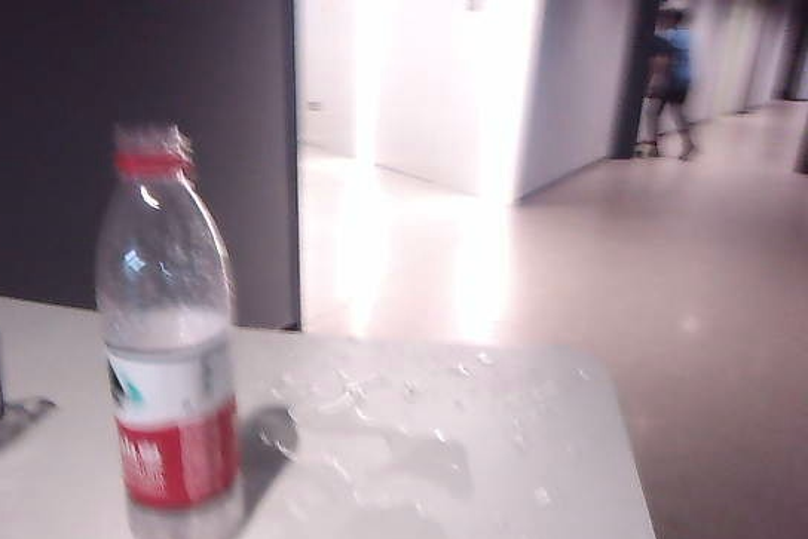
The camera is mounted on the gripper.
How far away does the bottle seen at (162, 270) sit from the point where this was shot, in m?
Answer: Roughly 0.315 m.
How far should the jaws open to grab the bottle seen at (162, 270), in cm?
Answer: I'd say 6.3 cm.
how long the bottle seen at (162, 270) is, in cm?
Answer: It's about 19.0 cm long.
